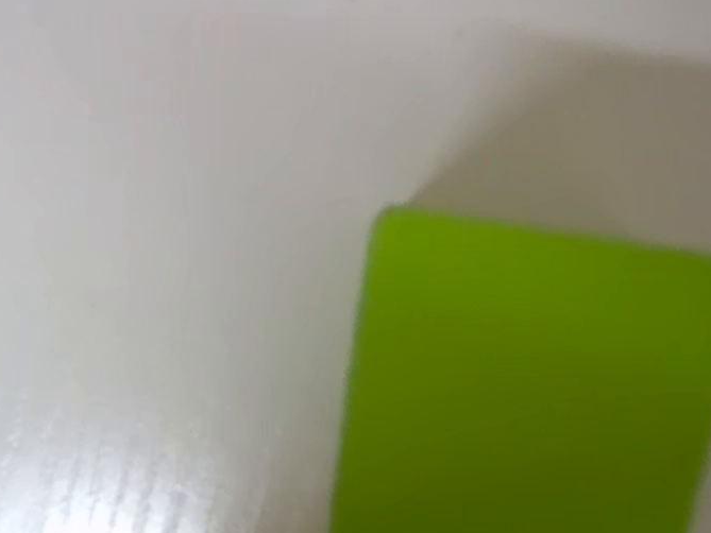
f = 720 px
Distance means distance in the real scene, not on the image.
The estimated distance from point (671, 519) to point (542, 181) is 0.04 m.
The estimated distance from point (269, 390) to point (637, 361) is 0.05 m.
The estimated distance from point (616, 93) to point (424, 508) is 0.05 m.
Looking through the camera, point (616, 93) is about 0.09 m away.
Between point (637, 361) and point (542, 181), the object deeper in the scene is point (542, 181).
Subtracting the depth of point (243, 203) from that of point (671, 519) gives -0.03 m.
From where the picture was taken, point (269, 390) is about 0.09 m away.
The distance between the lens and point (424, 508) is 0.07 m.
